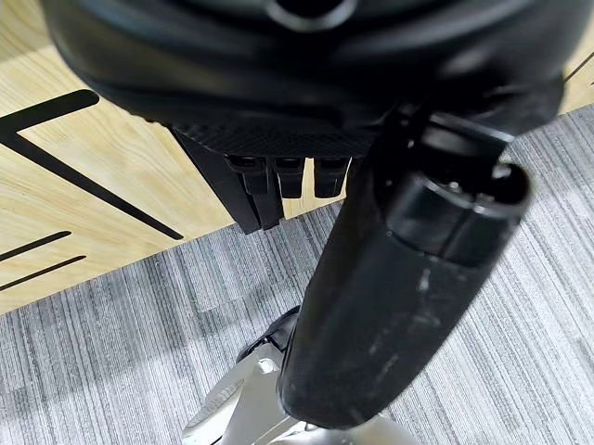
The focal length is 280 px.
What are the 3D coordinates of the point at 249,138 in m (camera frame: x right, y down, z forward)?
(-0.014, -0.022, 0.066)

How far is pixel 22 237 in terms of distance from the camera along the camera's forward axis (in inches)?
12.47

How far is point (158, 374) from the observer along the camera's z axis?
57.2 cm

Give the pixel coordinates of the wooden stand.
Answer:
(83,185)

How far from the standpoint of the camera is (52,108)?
0.632 feet

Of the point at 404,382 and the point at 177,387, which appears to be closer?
the point at 404,382

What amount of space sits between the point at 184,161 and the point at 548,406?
2.672ft

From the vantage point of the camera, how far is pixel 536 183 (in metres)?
0.70

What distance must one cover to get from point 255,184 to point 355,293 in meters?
0.09

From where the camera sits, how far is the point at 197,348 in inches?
23.03

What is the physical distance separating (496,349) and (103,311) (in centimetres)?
83.9

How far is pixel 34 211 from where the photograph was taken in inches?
11.17

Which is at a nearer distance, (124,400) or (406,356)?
(406,356)

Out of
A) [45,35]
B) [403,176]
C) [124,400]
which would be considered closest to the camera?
[403,176]

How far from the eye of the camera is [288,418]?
0.18 meters

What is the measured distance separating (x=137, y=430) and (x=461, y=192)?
2.399 feet

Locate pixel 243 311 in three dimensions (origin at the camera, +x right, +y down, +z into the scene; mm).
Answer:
(-145, 169, 604)

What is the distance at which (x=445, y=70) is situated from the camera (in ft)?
0.14
